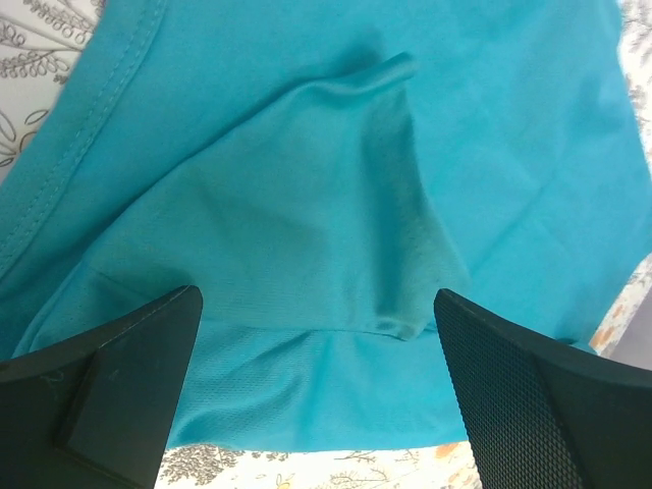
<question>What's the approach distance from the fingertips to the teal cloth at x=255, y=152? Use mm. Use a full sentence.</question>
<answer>The along-axis distance from the fingertips to the teal cloth at x=255, y=152 works out to 46 mm.</answer>
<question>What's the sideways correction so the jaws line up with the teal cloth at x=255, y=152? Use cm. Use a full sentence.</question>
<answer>Compared with the fingertips, the teal cloth at x=255, y=152 sits off to the side by 2.3 cm left.</answer>
